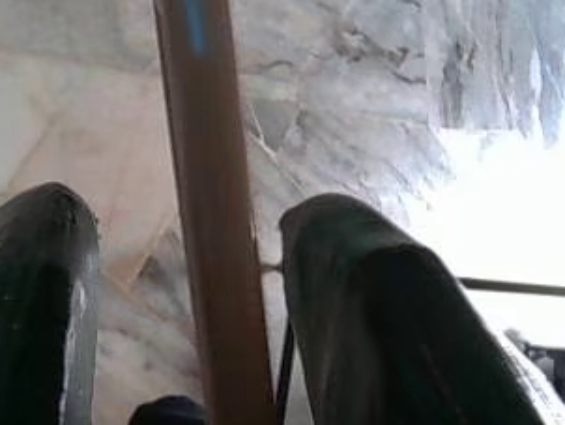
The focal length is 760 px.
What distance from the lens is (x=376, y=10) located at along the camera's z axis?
4.289 feet

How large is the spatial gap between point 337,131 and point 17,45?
545 mm

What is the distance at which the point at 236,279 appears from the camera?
0.095 m

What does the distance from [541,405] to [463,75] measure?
1.464 m

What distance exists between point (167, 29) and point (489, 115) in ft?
4.927

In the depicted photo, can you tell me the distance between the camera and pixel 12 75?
2.717ft

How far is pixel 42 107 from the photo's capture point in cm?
85.2

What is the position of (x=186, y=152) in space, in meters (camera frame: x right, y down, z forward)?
(-0.012, -0.007, 0.093)

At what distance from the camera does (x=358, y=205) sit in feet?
0.328

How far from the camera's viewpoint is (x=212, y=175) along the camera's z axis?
0.302 ft

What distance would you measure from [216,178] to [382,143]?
1220 mm

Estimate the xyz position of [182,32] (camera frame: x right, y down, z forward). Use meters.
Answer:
(-0.012, -0.022, 0.091)

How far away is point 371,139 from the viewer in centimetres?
127.7

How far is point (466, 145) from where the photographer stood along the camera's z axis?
1468mm
